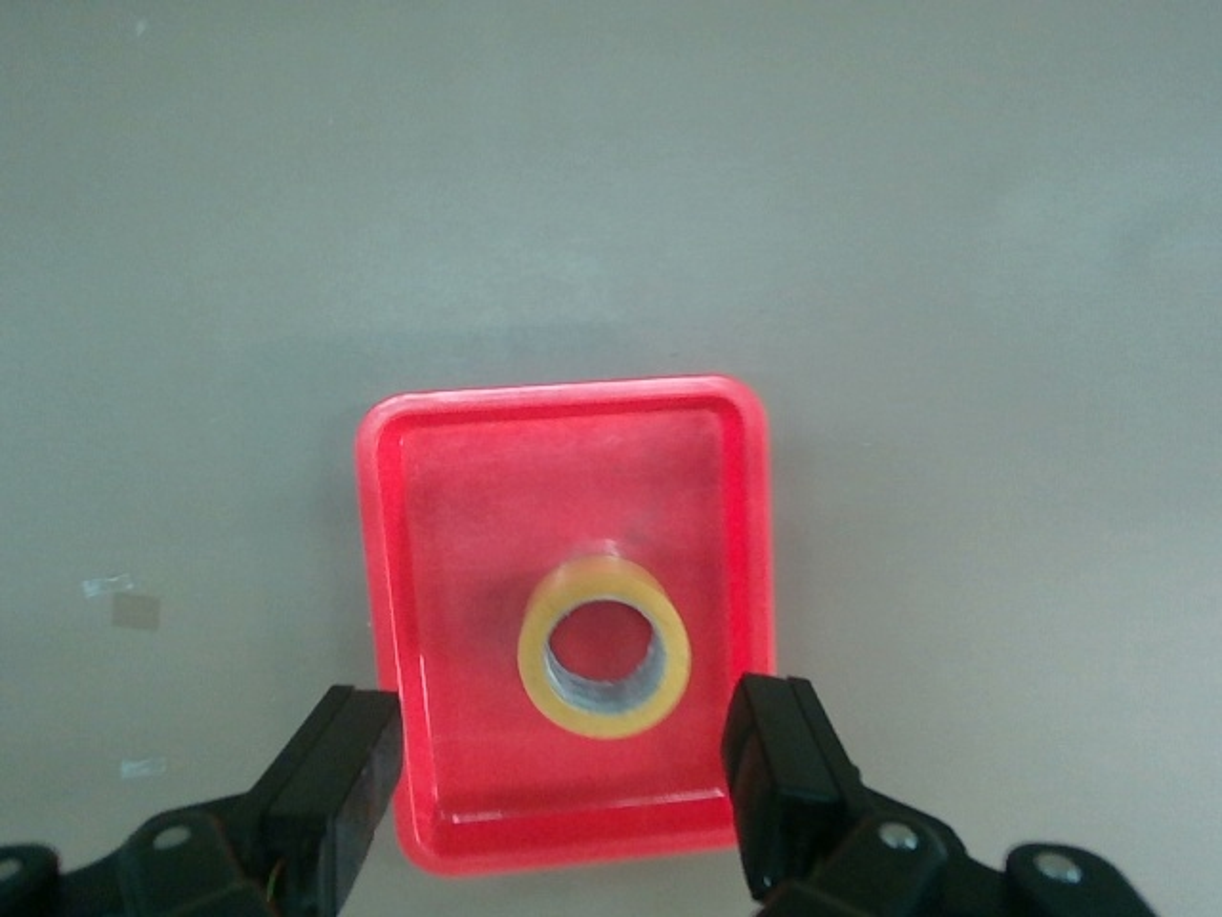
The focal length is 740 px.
Prompt: Someone mistakenly called the smaller of these two the bigger one. Which did they call bigger, the tape or the red tray at [493, 486]?
Response: the tape

Prompt: At the same range, which of the red tray at [493, 486] or the tape would return more points to a depth camera?
Response: the red tray

